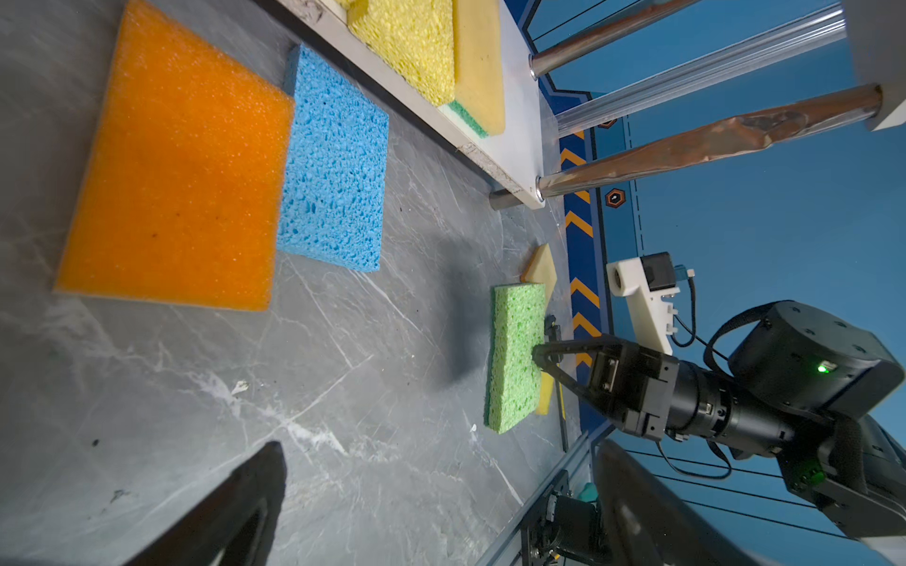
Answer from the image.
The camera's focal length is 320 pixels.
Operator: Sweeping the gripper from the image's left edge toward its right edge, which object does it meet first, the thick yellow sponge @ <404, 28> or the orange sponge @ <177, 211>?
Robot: The orange sponge
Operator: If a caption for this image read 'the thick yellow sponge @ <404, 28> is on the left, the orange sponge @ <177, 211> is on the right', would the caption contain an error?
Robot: Yes
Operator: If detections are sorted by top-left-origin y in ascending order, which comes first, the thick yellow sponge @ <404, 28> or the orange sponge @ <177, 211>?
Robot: The thick yellow sponge
